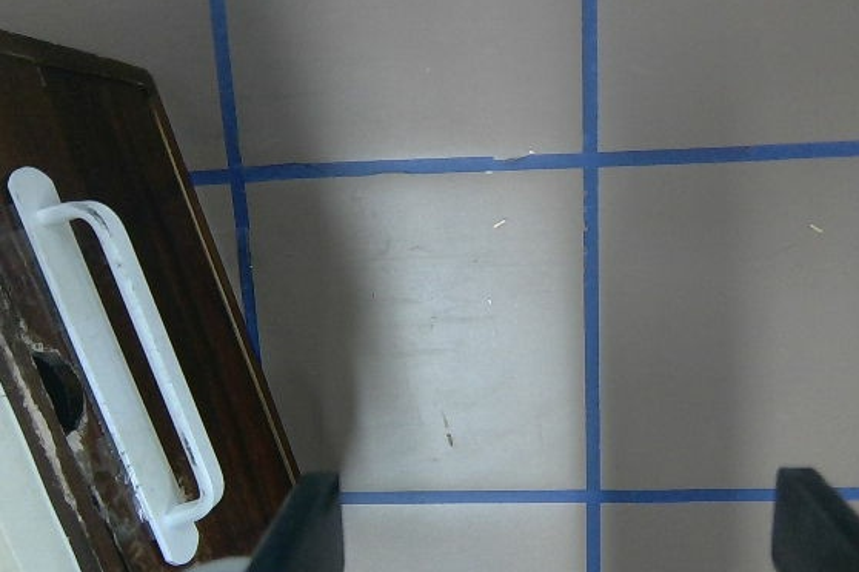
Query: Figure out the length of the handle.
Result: 6.2 inches.
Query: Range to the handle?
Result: About 12.6 inches.
